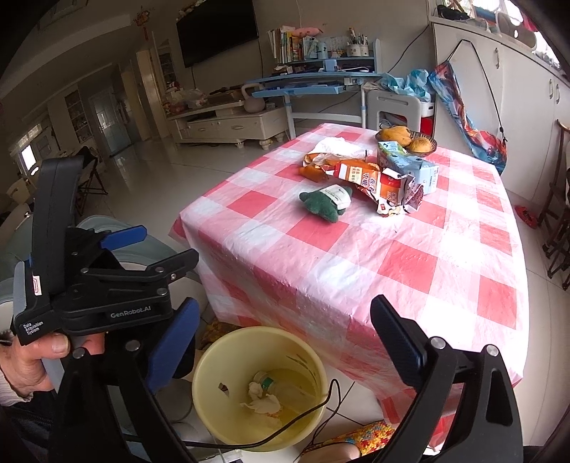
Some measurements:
distance camera to the bin @ column 228, row 356	14.4 inches.
range the wrappers @ column 384, row 185 to the bin @ column 228, row 356	15.6 inches.
farther of point column 428, row 353 and the wrappers @ column 384, row 185	The wrappers @ column 384, row 185.
